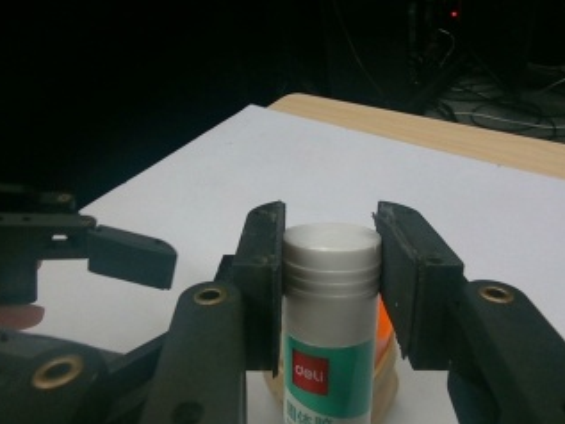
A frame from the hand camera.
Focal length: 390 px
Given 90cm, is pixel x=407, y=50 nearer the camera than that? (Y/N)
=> N
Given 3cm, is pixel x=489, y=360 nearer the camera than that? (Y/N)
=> N
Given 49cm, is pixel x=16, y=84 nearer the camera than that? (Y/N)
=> N
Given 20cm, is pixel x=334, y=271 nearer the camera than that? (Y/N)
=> Y
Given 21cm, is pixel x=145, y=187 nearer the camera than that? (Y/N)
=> N
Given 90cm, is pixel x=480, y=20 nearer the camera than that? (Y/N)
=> N
